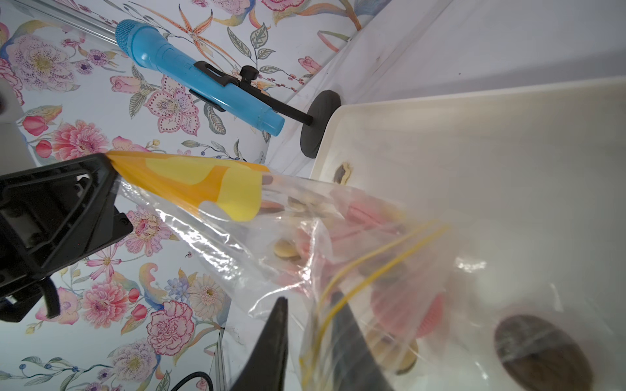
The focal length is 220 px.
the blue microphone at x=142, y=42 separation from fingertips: 34 centimetres
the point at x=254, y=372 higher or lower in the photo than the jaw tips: Lower
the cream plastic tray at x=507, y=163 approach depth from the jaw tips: 5 centimetres
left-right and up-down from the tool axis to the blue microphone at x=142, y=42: Left 20 centimetres, up 12 centimetres
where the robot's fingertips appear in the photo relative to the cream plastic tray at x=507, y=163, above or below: Below
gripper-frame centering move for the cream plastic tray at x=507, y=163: Right 11 centimetres, up 4 centimetres
